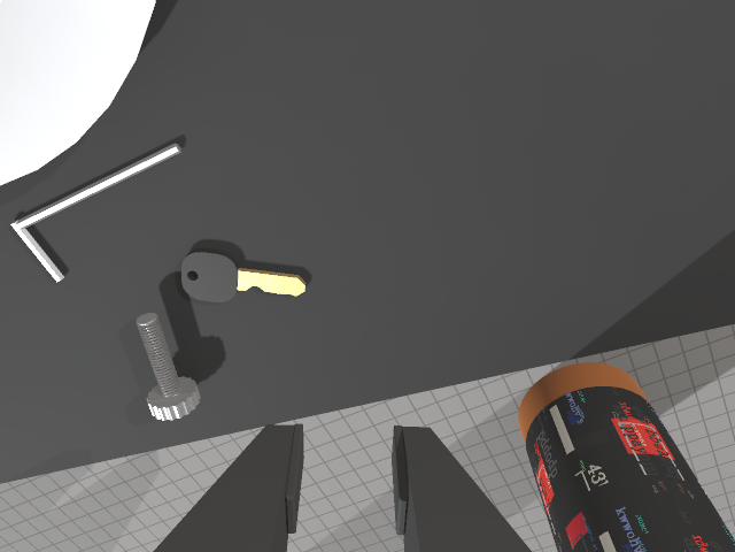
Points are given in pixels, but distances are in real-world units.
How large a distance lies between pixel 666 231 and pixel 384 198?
100 millimetres

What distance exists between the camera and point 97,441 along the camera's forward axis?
25.8 cm

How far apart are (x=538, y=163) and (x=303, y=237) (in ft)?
0.276

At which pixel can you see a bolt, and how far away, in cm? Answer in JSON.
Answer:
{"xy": [170, 386], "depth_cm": 22.8}

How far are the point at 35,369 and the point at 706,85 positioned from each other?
0.869 ft

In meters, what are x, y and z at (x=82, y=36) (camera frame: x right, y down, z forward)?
(-0.081, -0.068, 0.168)

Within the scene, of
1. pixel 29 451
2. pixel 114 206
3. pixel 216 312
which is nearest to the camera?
pixel 114 206

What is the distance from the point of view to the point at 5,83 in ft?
0.579

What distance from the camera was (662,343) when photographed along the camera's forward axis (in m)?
0.234

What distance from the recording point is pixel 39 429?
0.255 metres

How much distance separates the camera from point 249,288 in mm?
221

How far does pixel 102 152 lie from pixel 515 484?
0.719ft

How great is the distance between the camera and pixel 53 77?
0.569 ft

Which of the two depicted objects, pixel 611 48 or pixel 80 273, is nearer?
pixel 611 48

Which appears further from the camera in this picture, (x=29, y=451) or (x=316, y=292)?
(x=29, y=451)

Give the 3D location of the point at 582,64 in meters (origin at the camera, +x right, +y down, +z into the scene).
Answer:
(0.066, -0.065, 0.183)

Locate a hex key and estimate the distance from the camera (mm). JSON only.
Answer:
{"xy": [83, 196], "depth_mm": 201}

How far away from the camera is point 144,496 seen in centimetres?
27.7

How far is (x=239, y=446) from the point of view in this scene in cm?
26.1
